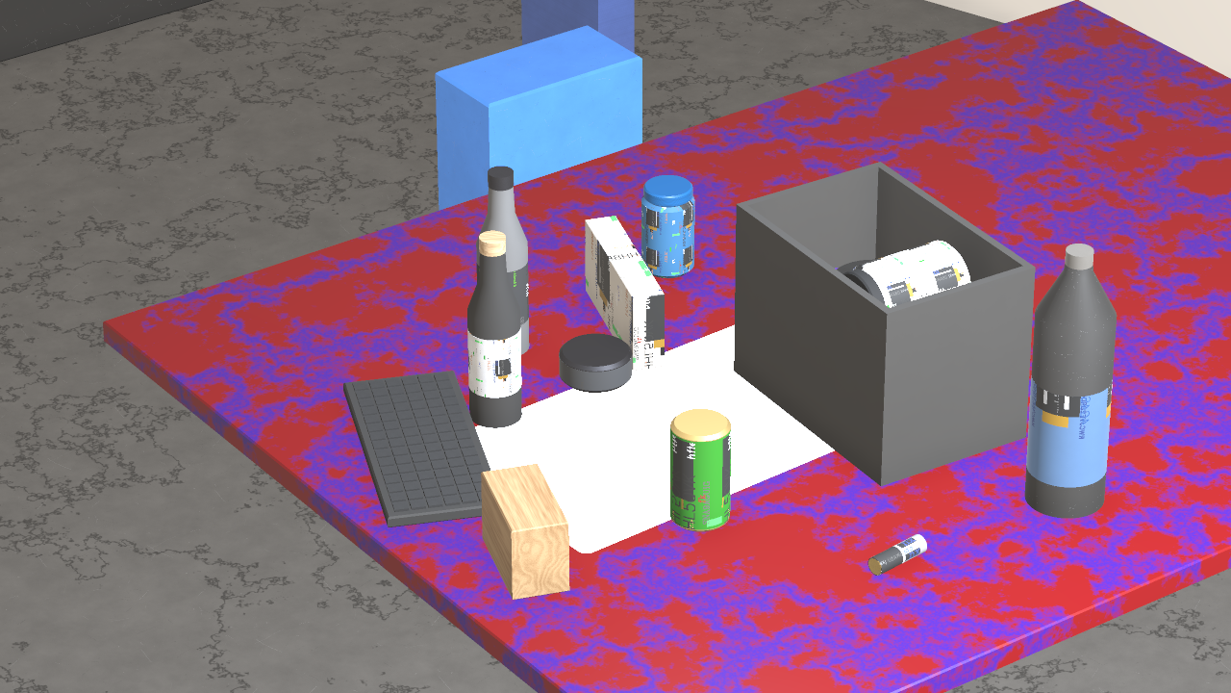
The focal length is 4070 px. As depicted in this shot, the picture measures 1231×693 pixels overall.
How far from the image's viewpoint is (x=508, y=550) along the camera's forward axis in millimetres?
4308

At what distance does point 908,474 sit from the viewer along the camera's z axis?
14.886ft

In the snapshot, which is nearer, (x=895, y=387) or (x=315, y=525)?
(x=895, y=387)

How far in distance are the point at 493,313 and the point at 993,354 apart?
0.561 m

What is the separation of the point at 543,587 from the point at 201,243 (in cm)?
250.4

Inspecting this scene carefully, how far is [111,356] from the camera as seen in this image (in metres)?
6.397

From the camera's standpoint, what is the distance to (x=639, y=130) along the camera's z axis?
6008 millimetres

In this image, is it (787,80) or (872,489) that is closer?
(872,489)

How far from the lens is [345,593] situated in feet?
19.055

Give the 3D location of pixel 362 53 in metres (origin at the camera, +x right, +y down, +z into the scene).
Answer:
(-0.458, -0.529, 7.345)

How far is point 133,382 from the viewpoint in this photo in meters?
6.326

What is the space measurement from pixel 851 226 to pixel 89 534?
1.653m

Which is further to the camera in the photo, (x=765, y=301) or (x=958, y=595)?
(x=765, y=301)

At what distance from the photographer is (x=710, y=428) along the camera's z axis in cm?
439.4

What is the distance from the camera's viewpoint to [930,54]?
5.478 meters

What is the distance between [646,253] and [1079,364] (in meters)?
0.739

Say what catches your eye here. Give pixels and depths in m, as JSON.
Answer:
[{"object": "bottle", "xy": [494, 340], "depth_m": 4.576}, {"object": "box", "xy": [624, 292], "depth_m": 4.730}]

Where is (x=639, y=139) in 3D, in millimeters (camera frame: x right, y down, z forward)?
(35, -307, 6015)
